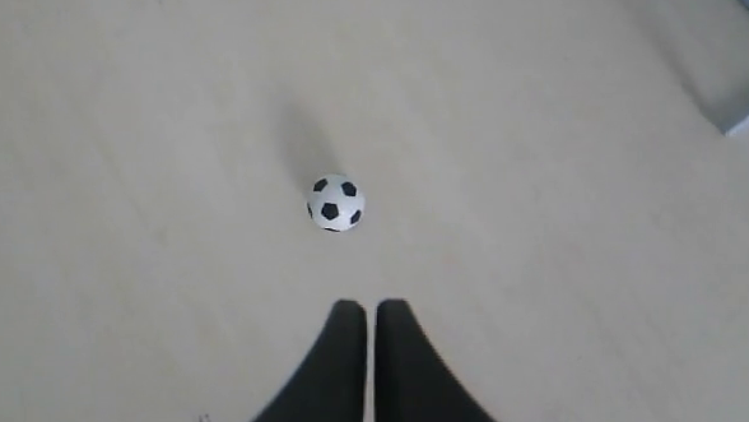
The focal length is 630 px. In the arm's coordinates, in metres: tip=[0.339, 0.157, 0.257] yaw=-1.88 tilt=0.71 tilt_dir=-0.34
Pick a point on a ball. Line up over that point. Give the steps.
Ball: at (336, 202)
Where the gripper would land: (355, 385)
Offset right in the image ≈ -0.013 m
Offset up in the image ≈ 0.101 m
Image right, in the arm's axes = (cos(yaw), sin(yaw)) = (cos(-1.88), sin(-1.88)) = (-0.304, -0.953)
Image up, in the arm's axes = (-sin(yaw), cos(yaw)) = (0.953, -0.304)
Move = offset right · image right + offset up · image up = -0.013 · (-0.304, -0.953) + 0.101 · (0.953, -0.304) = (0.100, -0.018) m
Goal = tip + move = (0.339, 0.157) + (0.100, -0.018) = (0.439, 0.139) m
Distance to move = √(0.100² + (-0.018)²) = 0.102 m
Lined up already (within 0.02 m)? 0.102 ≥ 0.02, so no
